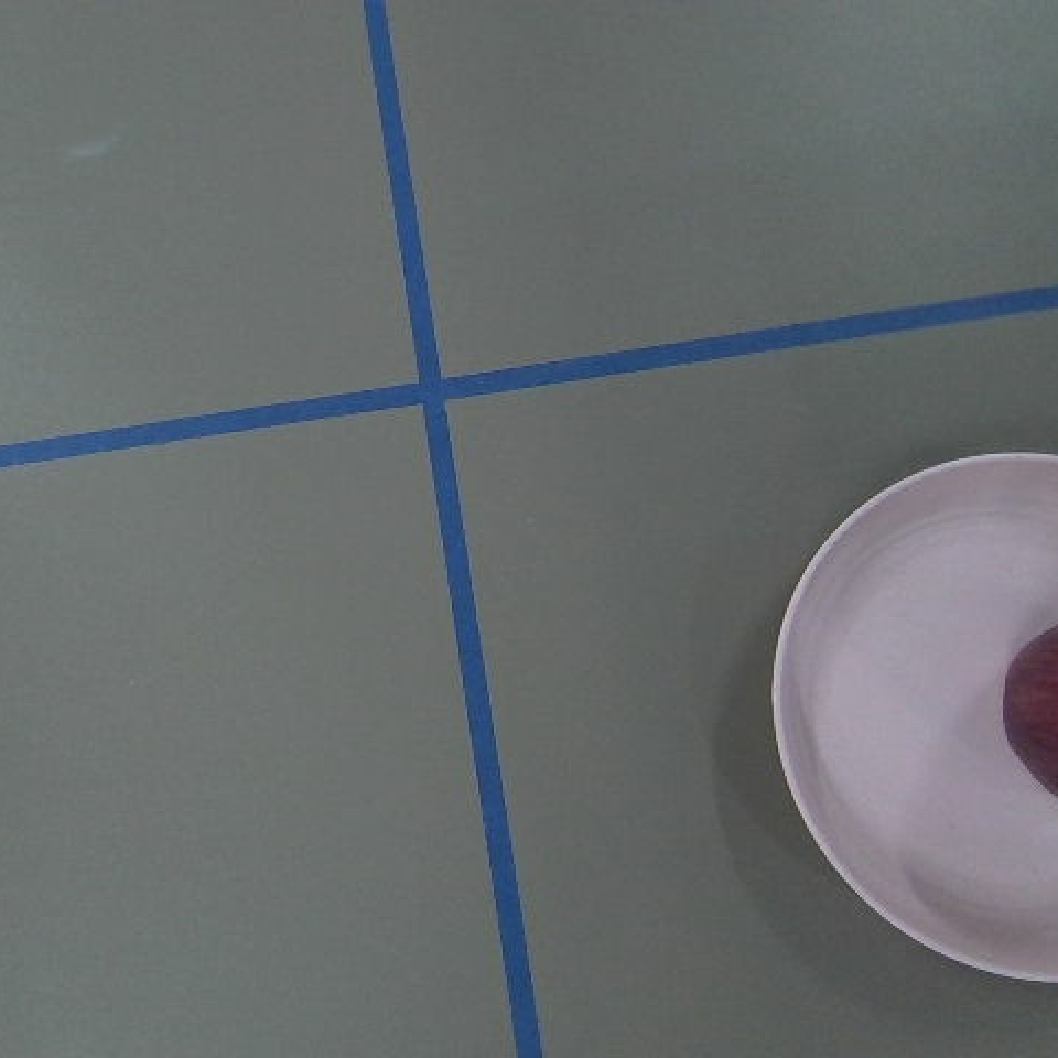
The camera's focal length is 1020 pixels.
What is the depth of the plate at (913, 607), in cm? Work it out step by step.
Actual size ~ 18.9 cm
Edges: (945, 463), (945, 955)
Size in the image = 955 - 463 = 492 px
Depth = focal length * actual size / size in the image = 1020 * 18.9 / 492 = 39.2 cm
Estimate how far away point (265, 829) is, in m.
0.432
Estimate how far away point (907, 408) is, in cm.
44.0
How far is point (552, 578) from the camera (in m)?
0.440
